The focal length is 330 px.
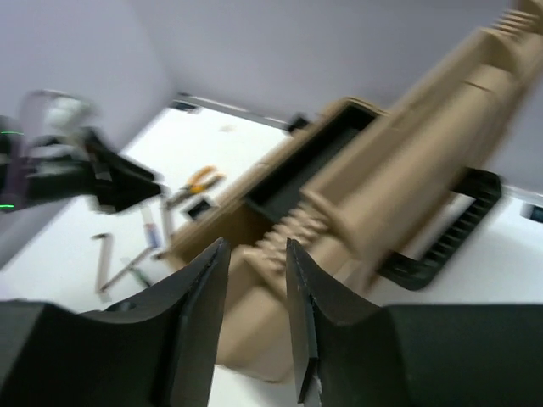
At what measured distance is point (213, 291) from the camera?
0.113 metres

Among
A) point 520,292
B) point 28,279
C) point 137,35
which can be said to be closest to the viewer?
point 520,292

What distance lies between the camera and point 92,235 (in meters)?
0.829

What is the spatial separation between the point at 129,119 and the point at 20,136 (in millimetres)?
697

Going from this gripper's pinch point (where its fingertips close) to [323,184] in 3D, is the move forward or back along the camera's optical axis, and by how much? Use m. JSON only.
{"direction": "forward", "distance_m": 0.062}

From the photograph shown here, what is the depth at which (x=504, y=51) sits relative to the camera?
0.858 feet

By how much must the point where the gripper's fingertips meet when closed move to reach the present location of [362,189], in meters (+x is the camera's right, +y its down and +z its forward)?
(0.069, -0.030, 0.080)

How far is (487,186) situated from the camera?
29.6 cm

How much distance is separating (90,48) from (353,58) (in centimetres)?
68.3

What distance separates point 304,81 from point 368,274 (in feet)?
1.941

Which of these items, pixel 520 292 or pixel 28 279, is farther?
pixel 28 279

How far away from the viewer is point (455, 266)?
1.883ft

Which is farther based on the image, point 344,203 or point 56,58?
point 56,58

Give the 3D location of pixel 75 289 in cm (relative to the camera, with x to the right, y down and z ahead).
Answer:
(-44.5, 18.3, 74.4)

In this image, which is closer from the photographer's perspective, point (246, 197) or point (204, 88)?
point (246, 197)

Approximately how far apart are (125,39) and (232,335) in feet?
3.249

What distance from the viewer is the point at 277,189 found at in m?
0.591

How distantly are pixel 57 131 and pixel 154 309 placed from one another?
40.4 cm

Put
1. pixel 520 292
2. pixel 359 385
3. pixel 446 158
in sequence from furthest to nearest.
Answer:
pixel 520 292
pixel 446 158
pixel 359 385

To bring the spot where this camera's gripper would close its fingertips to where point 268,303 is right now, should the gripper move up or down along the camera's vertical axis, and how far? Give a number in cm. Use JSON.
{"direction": "down", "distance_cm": 4.1}

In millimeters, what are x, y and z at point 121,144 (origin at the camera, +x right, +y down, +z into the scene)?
(-466, -199, 1027)

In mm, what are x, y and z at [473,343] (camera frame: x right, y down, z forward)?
(19, 13, 31)

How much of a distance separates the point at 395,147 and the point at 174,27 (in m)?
0.844

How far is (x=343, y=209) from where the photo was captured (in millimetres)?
221

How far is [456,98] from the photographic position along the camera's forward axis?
258 millimetres

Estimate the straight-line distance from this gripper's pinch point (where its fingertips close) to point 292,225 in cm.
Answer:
6.7

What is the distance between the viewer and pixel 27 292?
77.3 centimetres
